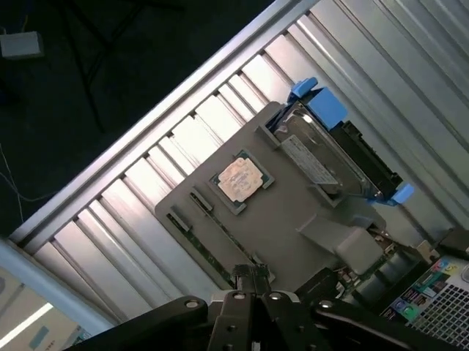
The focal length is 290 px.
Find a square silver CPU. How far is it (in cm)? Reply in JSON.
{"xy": [241, 180], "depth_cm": 34.5}
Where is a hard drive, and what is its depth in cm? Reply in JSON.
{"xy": [330, 153], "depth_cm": 22.9}
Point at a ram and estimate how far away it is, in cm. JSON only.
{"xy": [199, 202], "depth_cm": 33.7}
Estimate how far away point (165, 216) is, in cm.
35.7
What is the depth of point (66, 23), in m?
0.997
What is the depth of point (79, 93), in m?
1.165
